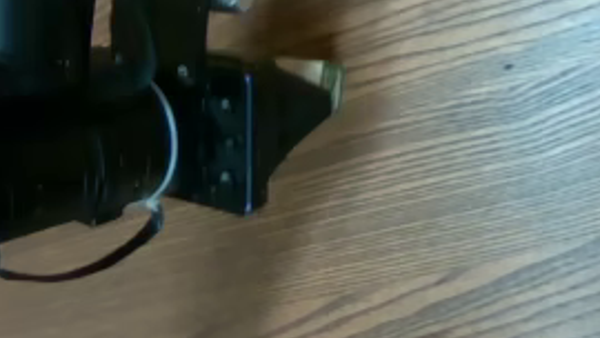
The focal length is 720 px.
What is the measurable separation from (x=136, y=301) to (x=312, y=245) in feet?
0.479

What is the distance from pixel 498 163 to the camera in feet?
1.283

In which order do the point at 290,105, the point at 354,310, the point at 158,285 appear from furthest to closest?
the point at 158,285
the point at 354,310
the point at 290,105

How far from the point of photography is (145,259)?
0.513 meters

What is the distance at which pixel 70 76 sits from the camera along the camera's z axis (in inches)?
9.79

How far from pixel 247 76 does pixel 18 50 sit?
0.098 metres

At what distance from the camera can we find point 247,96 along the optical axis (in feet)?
1.013

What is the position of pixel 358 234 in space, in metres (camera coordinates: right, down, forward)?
(0.037, 0.040, 0.436)

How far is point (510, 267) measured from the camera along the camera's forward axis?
395mm

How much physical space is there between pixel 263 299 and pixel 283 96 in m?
0.174

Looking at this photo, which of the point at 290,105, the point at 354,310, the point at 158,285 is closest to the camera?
the point at 290,105

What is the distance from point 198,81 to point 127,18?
39mm

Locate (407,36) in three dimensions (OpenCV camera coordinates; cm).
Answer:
(6.2, -7.5, 40.6)

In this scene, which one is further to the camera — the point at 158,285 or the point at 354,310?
the point at 158,285

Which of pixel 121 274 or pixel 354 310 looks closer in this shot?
pixel 354 310

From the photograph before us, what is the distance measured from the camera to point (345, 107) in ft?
1.410

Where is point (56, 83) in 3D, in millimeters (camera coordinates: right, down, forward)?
(-78, -28, 247)

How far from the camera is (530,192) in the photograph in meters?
0.385

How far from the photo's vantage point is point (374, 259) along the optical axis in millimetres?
433

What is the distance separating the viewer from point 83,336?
54.8 centimetres

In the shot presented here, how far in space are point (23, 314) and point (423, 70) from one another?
0.364 metres

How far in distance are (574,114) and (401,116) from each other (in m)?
0.098
